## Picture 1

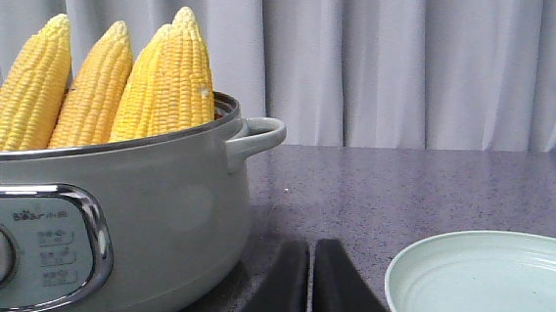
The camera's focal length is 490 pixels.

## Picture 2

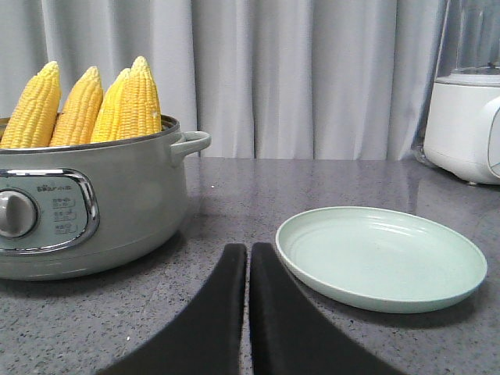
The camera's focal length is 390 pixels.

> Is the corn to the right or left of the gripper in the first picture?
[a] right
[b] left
b
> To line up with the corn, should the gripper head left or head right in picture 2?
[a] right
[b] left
b
